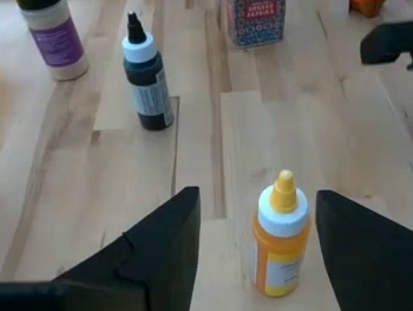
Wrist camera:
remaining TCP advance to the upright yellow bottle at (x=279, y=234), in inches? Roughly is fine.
3 inches in the pointing direction.
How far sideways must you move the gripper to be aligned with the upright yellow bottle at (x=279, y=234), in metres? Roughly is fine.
Probably 0.02 metres right.
